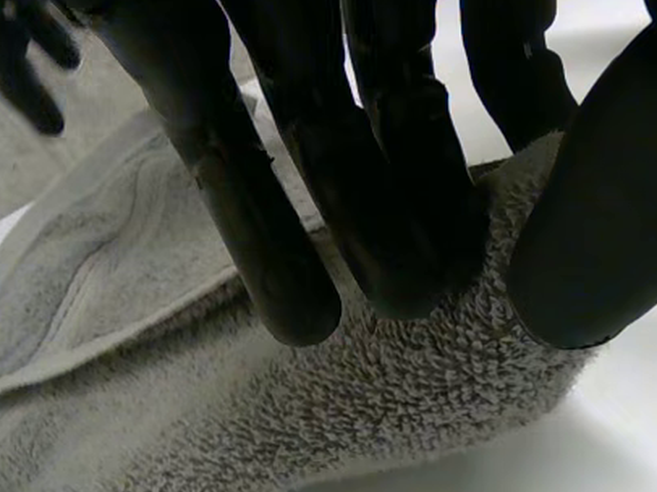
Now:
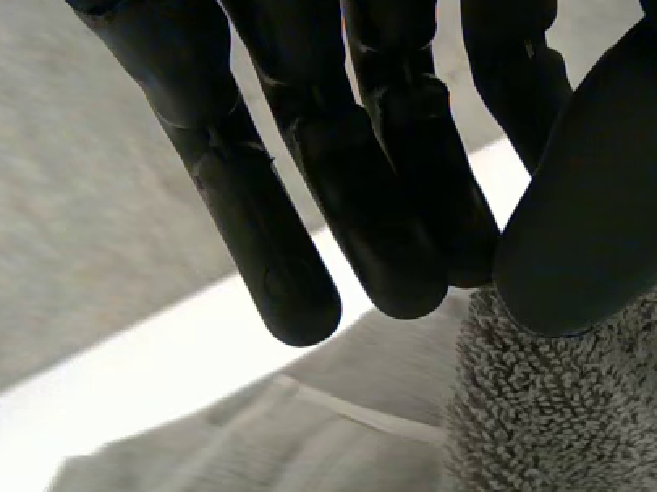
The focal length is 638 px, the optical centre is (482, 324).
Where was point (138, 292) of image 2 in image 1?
[4, 182]
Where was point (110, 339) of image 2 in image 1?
out of view
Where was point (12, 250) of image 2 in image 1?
out of view
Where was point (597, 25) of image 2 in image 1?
out of view
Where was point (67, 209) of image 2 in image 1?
out of view
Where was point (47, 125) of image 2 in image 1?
out of view
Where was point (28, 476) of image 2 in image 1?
out of view
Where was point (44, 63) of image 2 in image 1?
out of view
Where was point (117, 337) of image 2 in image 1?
out of view
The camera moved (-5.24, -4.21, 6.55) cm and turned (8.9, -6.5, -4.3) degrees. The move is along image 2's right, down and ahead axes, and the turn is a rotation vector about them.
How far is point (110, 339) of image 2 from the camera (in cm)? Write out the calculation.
Match in image 1: out of view, so can't triangulate
Depth ≈ 65.2 cm
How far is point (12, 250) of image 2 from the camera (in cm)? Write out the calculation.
Match in image 1: out of view, so can't triangulate
Depth ≈ 59.9 cm
